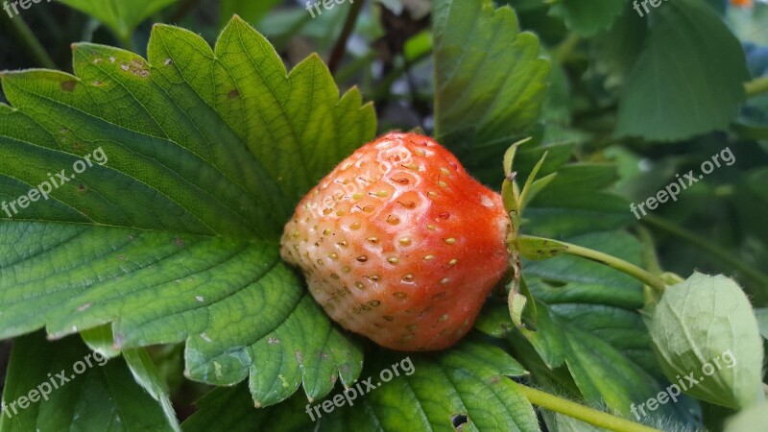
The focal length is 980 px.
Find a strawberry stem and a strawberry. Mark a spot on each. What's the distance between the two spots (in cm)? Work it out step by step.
Strawberry stem: pixel (599, 258), depth ≈ 14.5 cm
Strawberry: pixel (400, 244), depth ≈ 14.0 cm
Difference in the image plane ≈ 3.0 cm
Depth difference = 14.5 - 14.0 = 0.5 cm
Total distance = sqrt(difference in the image plane^2 + depth difference^2) = sqrt(3.0^2 + 0.5^2) = 3.0 cm
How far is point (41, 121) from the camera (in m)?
0.134
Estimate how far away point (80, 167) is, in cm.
13.7
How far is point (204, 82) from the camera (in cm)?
14.1
